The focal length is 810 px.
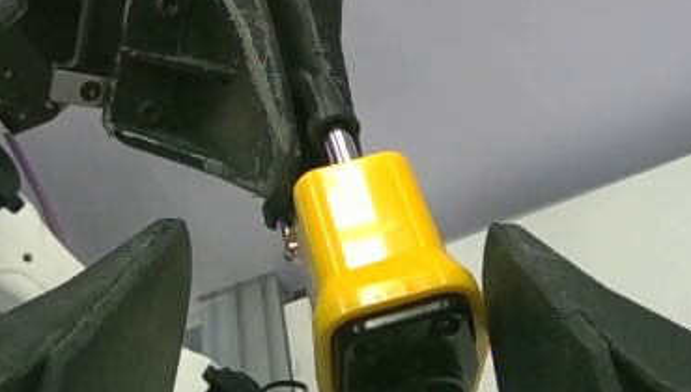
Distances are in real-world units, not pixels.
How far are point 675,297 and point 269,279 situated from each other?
423 mm

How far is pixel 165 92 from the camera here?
222 mm

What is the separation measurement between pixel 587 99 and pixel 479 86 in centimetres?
12.3

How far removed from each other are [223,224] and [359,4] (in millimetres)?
282

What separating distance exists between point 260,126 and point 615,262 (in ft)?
2.158

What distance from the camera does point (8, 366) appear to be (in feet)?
0.267

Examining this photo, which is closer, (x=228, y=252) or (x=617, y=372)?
(x=617, y=372)

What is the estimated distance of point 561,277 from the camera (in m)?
0.113

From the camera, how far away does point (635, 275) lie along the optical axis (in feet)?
2.476

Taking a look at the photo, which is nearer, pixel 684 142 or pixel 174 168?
pixel 174 168

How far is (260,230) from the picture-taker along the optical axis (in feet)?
2.905

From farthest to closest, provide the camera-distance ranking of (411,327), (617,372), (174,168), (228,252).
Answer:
(228,252)
(174,168)
(411,327)
(617,372)

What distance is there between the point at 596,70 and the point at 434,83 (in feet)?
0.571

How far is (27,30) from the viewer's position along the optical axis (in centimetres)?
32.7

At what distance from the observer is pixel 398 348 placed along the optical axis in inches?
5.11

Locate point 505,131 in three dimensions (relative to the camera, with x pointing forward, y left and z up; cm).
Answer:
(85.7, -16.9, 6.9)

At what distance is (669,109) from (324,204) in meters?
0.821

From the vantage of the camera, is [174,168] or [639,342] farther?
[174,168]

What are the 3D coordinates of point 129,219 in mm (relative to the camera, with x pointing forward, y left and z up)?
(849, 224, -23)

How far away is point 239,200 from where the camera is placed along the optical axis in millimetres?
856

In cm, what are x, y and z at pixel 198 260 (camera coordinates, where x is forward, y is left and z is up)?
(89.6, 16.0, -6.9)

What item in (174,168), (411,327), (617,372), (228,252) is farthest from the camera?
(228,252)

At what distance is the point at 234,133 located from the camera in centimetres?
19.4
